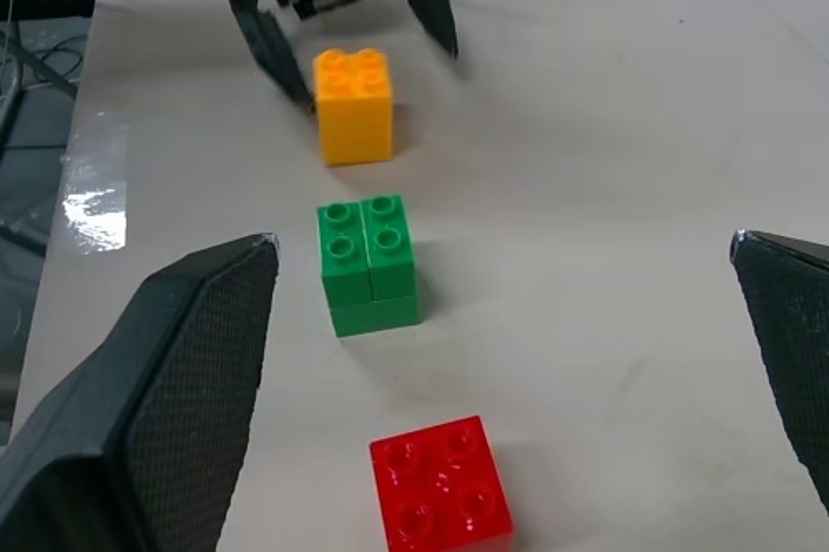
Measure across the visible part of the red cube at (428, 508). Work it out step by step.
True span ≈ 3.1 cm
Edge pixels: (383, 520), (503, 489)
Apparent span = √((503 − 383)² + (520 − 489)²) = 124 px
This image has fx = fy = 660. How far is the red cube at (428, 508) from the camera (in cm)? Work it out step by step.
Distance from the camera = focal length × true span ÷ apparent span = 660 × 3.1 ÷ 124 = 16.5 cm
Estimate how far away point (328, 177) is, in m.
0.289
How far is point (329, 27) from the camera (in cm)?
37.0
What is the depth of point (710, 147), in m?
0.302
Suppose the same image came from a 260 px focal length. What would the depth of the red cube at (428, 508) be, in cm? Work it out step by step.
Distance from the camera = focal length × true span ÷ apparent span = 260 × 3.1 ÷ 124 = 6.5 cm
